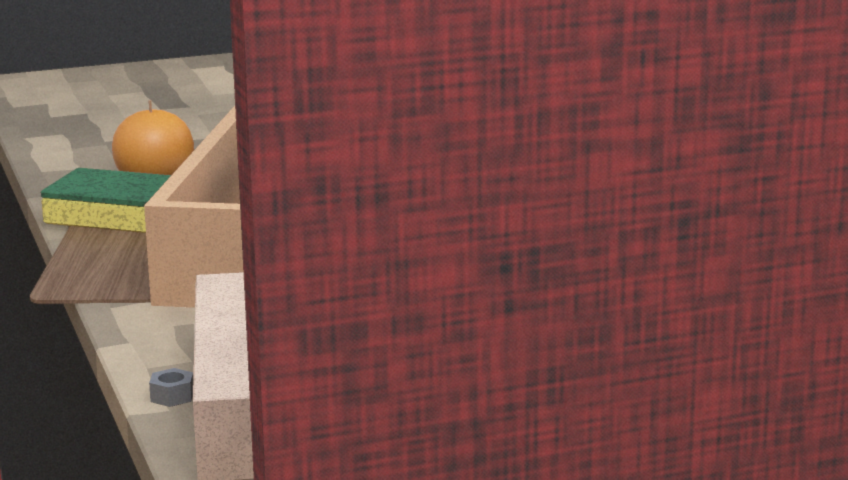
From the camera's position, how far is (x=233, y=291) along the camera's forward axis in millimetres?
1154

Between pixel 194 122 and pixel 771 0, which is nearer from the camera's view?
pixel 771 0

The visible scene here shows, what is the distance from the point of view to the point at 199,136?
166.7 cm

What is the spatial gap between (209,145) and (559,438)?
0.702 metres

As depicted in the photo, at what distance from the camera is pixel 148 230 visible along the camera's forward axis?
4.107 feet

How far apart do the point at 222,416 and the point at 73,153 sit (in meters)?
0.674

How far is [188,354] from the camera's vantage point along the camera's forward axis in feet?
3.901

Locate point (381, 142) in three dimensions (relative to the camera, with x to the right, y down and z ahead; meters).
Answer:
(-0.016, -0.036, 0.663)

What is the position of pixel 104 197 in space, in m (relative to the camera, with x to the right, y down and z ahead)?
(-0.252, -0.033, 1.406)

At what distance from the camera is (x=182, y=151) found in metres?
1.494

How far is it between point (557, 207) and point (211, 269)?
23.38 inches

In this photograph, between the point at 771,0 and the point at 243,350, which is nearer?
the point at 771,0

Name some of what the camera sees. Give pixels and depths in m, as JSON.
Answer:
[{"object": "sponge", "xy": [100, 199], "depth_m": 1.408}]

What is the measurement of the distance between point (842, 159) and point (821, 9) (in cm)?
6.6

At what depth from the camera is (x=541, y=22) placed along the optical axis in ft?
2.197

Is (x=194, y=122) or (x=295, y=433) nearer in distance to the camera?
(x=295, y=433)

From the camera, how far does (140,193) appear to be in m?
1.413

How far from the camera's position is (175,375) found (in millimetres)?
1129
